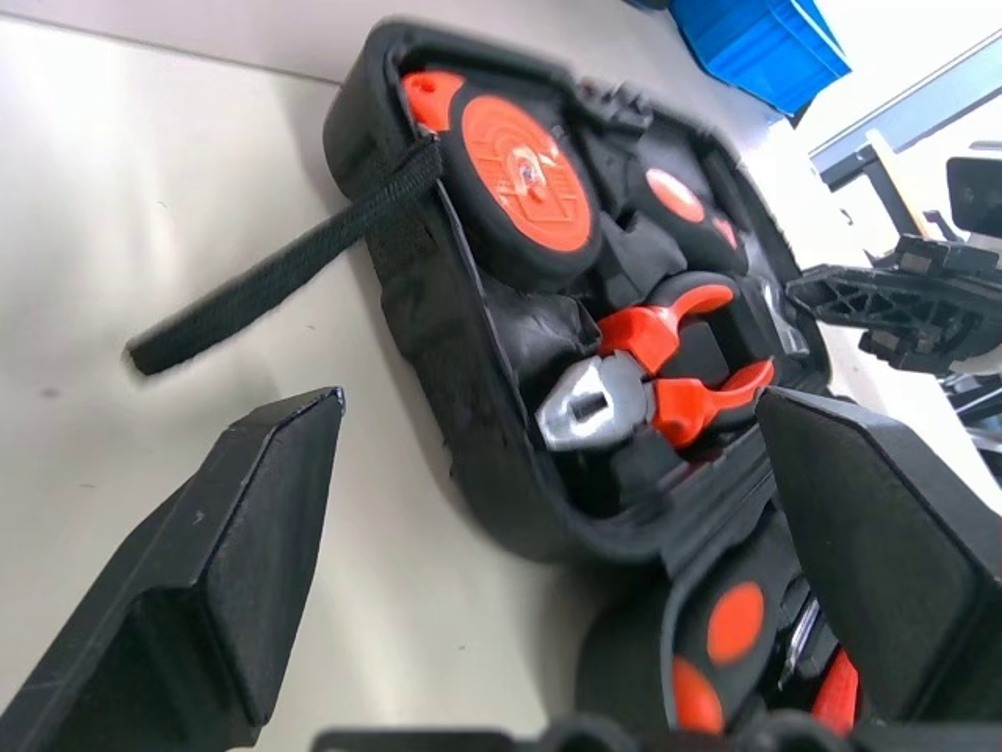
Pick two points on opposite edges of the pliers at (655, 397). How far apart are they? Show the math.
True size ≈ 4.2 cm
Opposite edges: (616, 312), (679, 447)
Size in the image = sqrt((679 - 616)^2 + (447 - 312)^2) = 149 px
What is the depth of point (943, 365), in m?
0.30
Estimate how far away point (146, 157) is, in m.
0.12
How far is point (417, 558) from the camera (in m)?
0.12
